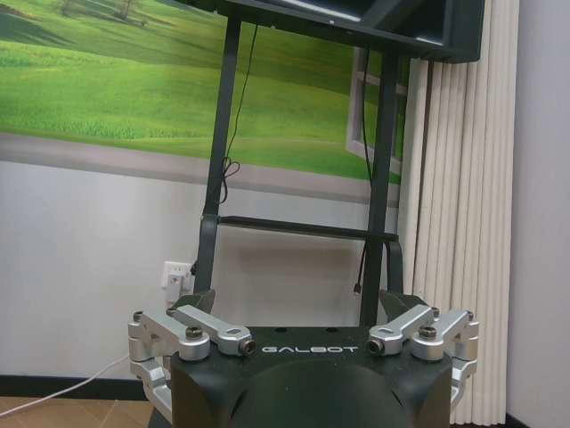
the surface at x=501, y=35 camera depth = 117.1 centimetres
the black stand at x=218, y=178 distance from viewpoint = 100.2 centimetres
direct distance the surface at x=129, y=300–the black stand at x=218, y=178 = 48.1 centimetres
